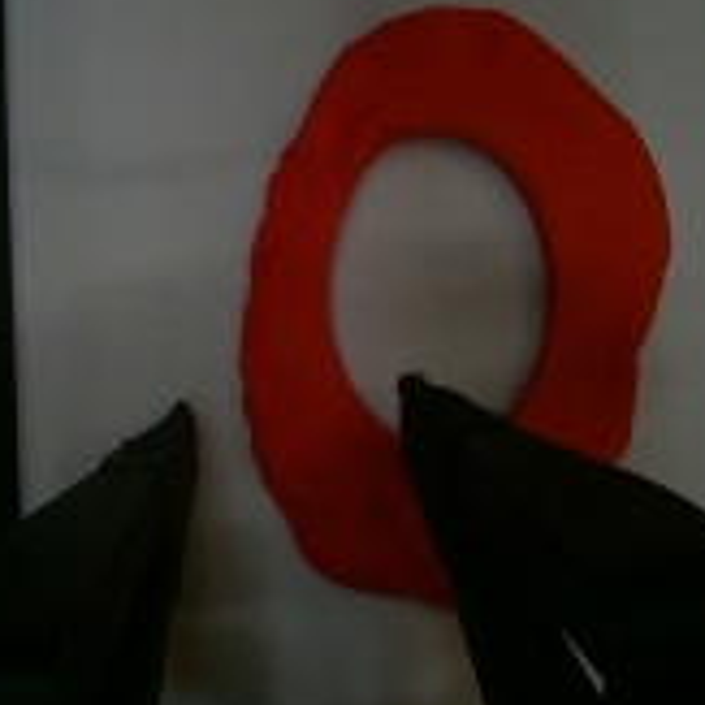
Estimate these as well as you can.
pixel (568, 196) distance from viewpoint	16 centimetres
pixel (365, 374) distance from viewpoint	16 centimetres
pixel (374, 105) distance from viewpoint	16 centimetres
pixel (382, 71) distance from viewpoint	16 centimetres
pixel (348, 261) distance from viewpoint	16 centimetres
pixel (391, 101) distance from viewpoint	16 centimetres
